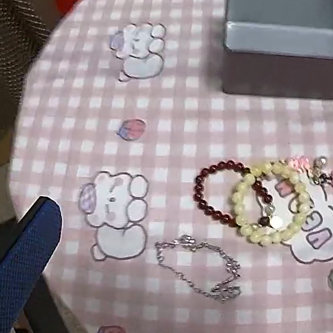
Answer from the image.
**Question:** Based on this photo, what's the distance between the grey open box at pixel column 298, row 36 and the pink checked cloth at pixel column 177, row 147?
1) 18.2 cm 2) 39.8 cm
**Answer:** 1

**Question:** Determine whether the point at column 195, row 190 is located at a distance greater than 18 cm from the camera.
1) Yes 2) No
**Answer:** 1

**Question:** Looking at this photo, is the pink checked cloth at pixel column 177, row 147 farther from the camera than the point at column 16, row 246?
1) No 2) Yes
**Answer:** 2

